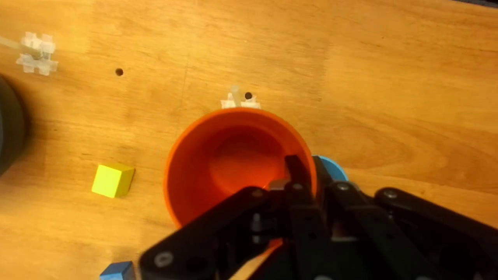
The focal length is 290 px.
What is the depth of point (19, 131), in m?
0.32
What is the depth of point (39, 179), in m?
0.36
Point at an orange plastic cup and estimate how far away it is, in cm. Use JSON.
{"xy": [230, 149], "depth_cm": 20.8}
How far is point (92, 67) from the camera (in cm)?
34.7
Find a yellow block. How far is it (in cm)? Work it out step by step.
Pixel: (114, 173)
Opposite edges: (108, 196), (117, 163)
Size in pixels = sqrt((117 - 108)^2 + (196 - 163)^2) = 34 px
Actual size: about 4.0 cm
Depth = focal length * actual size / size in pixels = 290 * 4.0 / 34 = 34.1 cm
